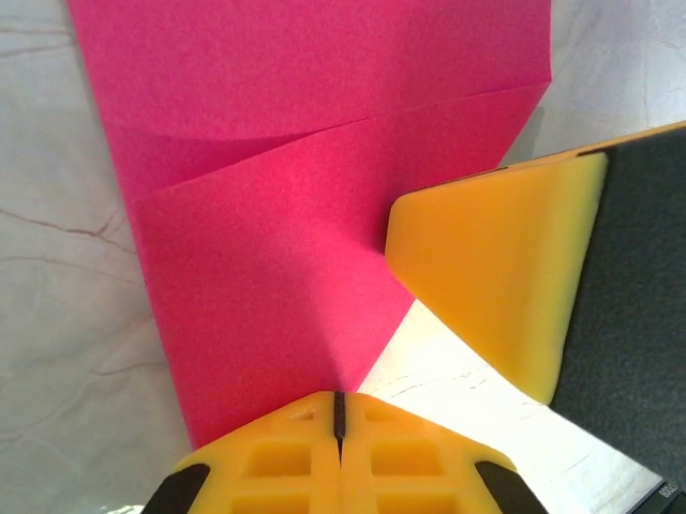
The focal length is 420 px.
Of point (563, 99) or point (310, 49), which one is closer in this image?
point (310, 49)

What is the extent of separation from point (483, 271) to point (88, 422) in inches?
2.57

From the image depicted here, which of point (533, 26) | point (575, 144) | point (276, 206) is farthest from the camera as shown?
point (575, 144)

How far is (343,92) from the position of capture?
0.231 feet

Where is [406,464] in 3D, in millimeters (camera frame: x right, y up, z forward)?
(12, -36, 72)

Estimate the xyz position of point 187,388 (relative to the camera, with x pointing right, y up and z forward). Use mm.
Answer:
(-26, -22, 72)

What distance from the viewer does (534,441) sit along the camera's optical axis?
16.2 centimetres

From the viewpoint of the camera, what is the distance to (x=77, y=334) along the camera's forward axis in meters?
0.061

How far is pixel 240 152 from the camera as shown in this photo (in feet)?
0.211

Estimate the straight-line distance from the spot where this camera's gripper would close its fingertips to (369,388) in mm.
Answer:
10

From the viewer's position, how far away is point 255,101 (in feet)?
0.208

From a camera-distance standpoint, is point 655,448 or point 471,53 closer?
point 655,448

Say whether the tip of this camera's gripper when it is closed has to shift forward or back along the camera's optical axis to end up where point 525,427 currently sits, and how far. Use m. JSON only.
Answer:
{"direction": "forward", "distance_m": 0.061}

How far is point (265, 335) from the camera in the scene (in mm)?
77

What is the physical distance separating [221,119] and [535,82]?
0.074m

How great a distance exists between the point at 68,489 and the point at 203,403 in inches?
0.94

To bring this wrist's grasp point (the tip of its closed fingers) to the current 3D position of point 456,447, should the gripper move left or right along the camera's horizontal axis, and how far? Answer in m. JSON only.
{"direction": "right", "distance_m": 0.018}

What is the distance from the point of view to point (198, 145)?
2.40 inches

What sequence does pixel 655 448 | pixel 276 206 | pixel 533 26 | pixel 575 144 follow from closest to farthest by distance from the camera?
1. pixel 655 448
2. pixel 276 206
3. pixel 533 26
4. pixel 575 144

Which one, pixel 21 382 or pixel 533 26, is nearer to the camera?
pixel 21 382

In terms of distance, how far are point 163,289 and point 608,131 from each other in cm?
12.8

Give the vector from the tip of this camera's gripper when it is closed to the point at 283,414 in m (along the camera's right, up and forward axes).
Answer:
(-0.011, 0.006, -0.014)

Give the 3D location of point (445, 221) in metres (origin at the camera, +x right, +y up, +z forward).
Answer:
(0.017, 0.006, 0.068)

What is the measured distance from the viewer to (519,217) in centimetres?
5.6

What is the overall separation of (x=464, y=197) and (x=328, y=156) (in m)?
0.024

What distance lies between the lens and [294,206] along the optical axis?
0.071m
